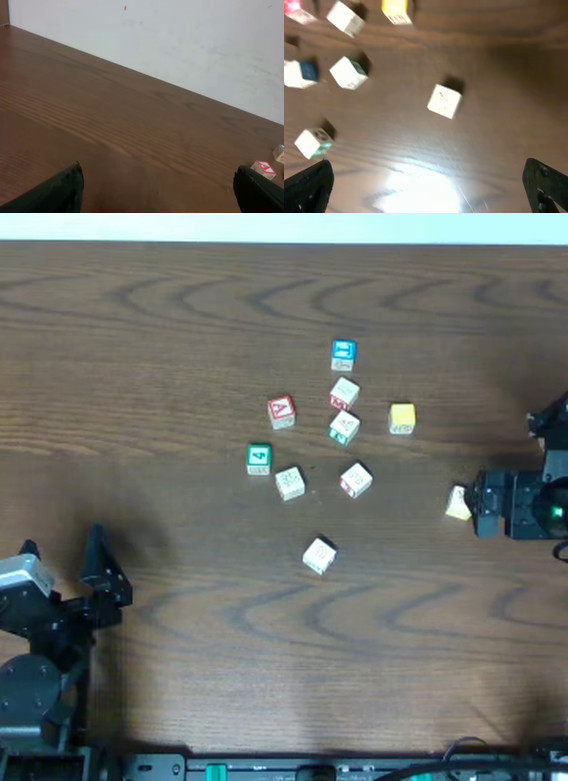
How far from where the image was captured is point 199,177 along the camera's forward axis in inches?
12.66

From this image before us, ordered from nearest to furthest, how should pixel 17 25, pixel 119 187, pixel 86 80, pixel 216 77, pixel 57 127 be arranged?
pixel 119 187 < pixel 57 127 < pixel 86 80 < pixel 216 77 < pixel 17 25

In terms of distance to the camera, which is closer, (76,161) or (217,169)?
(76,161)

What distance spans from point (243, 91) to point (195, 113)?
7.85 inches

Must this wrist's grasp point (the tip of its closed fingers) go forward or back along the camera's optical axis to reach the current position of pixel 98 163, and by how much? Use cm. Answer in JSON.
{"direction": "forward", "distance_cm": 20.1}

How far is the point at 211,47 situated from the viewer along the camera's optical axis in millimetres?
527

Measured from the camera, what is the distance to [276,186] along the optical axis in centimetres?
6.7

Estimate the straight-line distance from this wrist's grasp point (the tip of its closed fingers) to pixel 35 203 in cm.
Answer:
5.2

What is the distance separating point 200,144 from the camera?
0.395 m

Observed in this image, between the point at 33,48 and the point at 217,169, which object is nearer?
the point at 217,169

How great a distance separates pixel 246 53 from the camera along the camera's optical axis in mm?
512

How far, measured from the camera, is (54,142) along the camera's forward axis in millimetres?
307

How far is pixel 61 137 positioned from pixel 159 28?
0.389 meters

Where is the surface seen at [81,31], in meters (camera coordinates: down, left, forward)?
(-0.224, 0.180, 0.593)

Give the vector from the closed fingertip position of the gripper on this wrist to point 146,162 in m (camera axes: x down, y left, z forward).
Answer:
(0.059, 0.000, 0.225)

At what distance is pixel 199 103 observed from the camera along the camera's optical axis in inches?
21.51

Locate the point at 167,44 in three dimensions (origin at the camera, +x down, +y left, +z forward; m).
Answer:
(-0.179, -0.074, 0.553)

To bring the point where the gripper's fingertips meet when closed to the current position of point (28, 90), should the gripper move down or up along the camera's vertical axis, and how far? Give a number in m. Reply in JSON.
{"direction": "up", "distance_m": 0.066}

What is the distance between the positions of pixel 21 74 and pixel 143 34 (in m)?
0.320

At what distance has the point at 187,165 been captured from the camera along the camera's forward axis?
337 millimetres

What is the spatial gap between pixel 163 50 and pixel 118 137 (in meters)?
0.324

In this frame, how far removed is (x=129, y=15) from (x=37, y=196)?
0.551 metres

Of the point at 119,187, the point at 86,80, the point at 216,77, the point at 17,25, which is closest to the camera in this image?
the point at 119,187

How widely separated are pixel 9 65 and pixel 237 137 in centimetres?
55.2

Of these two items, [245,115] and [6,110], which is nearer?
[6,110]

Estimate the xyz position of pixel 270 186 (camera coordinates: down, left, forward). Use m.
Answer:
(0.030, -0.047, 0.066)

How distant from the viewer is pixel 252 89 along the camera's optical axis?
1.818 feet
